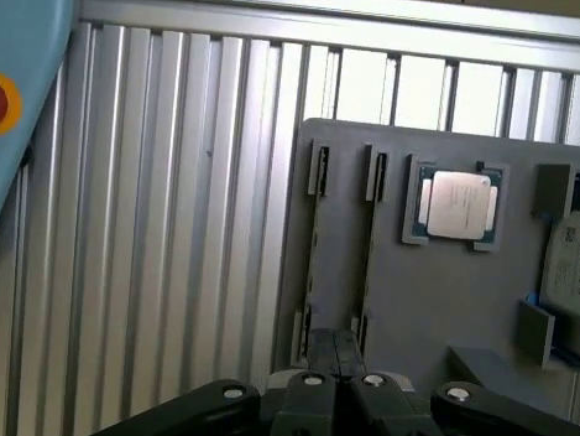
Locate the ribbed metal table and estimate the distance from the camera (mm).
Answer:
(170,209), 333 mm

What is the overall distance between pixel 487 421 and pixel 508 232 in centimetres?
25.7

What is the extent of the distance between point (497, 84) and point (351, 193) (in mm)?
124

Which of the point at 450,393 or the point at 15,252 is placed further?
the point at 15,252

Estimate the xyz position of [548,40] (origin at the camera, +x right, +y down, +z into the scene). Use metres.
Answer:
(0.178, -0.122, 0.327)

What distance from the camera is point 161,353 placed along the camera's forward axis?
342mm

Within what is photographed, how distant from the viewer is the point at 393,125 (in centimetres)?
32.1

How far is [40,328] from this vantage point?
1.108 ft

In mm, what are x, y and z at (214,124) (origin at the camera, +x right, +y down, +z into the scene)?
(-51, -64, 331)

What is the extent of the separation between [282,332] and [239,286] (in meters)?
0.04

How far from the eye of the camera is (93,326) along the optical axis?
13.27 inches

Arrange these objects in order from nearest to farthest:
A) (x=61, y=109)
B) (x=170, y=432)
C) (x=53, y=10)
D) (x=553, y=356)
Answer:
(x=170, y=432), (x=53, y=10), (x=553, y=356), (x=61, y=109)

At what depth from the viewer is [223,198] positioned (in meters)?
0.33

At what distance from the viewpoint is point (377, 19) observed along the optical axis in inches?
12.71

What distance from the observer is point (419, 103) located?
32.5 centimetres

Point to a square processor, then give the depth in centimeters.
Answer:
(459, 207), 31.1 centimeters

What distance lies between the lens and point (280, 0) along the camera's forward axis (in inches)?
12.51

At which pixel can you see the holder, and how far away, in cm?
[440, 296], 33.0 cm

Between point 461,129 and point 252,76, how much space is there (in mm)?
145

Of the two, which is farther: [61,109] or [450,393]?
[61,109]
